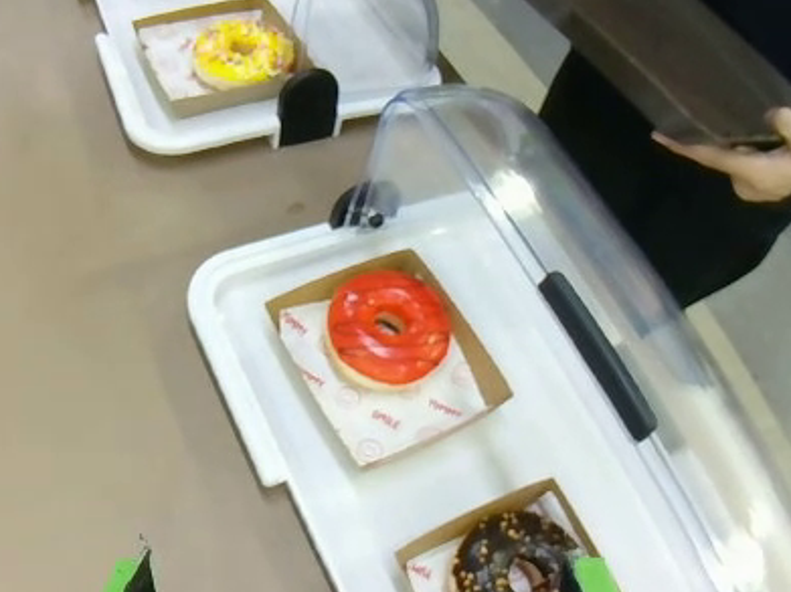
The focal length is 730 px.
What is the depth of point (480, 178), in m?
0.40
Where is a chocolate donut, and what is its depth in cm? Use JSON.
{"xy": [518, 546], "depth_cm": 45.3}
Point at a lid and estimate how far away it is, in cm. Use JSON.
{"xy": [460, 148], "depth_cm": 40.8}
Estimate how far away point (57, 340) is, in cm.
51.2
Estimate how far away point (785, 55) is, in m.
0.54
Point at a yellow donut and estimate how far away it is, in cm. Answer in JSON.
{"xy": [235, 51], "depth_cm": 64.1}
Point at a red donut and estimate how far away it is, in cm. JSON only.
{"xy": [389, 324], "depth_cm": 52.2}
